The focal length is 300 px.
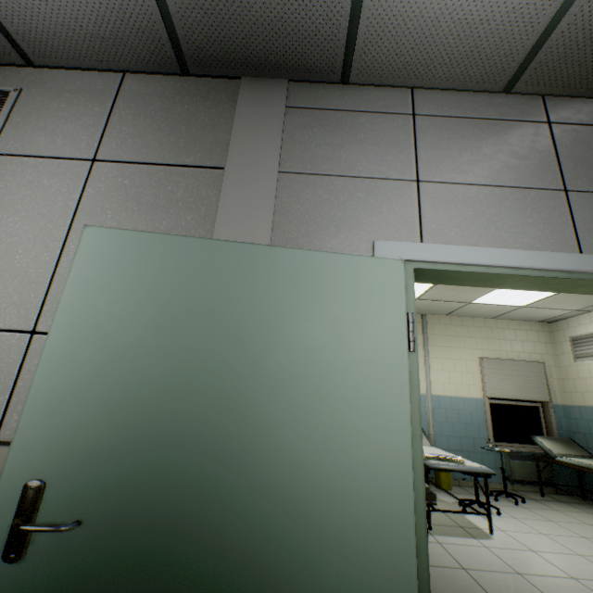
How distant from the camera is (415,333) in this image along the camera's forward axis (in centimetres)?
138

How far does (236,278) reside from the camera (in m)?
1.28

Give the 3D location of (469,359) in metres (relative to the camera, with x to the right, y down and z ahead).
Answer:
(3.66, 1.35, 6.29)

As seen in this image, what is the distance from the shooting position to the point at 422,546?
1.13 meters

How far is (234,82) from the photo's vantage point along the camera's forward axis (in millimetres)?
1895

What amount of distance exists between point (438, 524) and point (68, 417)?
4.40 meters

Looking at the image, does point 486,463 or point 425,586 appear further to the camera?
point 486,463

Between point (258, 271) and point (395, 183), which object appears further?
point (395, 183)

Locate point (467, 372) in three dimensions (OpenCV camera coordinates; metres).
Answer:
(3.58, 1.60, 6.20)

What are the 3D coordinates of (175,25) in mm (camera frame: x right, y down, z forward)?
(-664, -1489, 1629)

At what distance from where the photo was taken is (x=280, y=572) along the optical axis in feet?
3.25

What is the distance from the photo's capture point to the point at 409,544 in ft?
3.44

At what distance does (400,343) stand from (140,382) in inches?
41.5

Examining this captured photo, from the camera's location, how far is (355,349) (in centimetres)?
124

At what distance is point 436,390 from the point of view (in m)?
6.09

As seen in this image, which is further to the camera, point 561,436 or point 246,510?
point 561,436

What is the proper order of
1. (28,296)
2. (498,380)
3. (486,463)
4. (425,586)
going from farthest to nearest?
(498,380) → (486,463) → (28,296) → (425,586)

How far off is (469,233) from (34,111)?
2647 millimetres

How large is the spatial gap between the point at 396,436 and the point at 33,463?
4.24ft

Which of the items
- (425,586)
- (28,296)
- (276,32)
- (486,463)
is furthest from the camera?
(486,463)

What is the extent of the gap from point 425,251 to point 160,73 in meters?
1.98

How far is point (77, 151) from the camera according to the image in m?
1.72

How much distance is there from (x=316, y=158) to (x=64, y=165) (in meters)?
1.44
